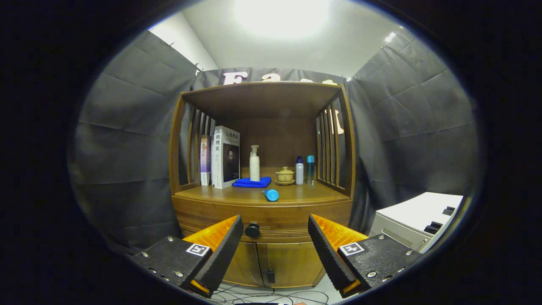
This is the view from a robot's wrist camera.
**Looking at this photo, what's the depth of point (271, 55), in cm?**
173.1cm

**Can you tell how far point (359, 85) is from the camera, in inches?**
42.6in

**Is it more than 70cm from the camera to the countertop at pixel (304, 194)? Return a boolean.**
false

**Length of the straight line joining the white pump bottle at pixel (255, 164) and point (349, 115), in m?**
0.432m

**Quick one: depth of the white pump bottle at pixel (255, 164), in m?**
0.603m

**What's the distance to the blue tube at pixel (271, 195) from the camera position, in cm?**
35.6cm

